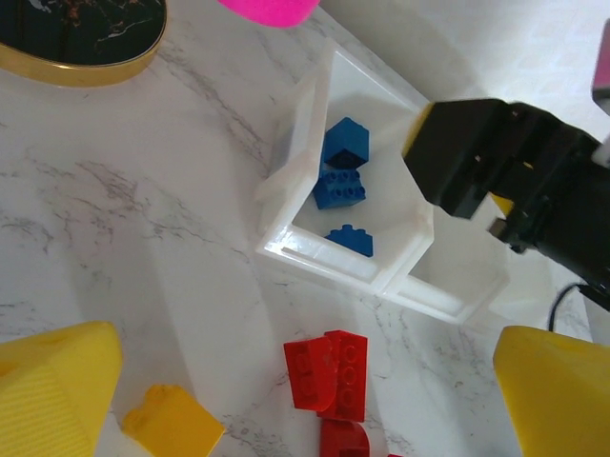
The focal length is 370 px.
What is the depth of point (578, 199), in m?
0.18
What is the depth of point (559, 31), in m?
0.47
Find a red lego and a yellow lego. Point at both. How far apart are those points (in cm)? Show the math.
Red lego: pixel (310, 361), depth ≈ 26.4 cm
Yellow lego: pixel (172, 426), depth ≈ 19.5 cm
Gap across the image ≈ 7.4 cm
Depth gap = 26.4 − 19.5 = 6.9 cm
Distance = √(gap across the image² + depth gap²) = √(7.4² + 6.9²) = 10.1 cm
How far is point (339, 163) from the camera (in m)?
0.37
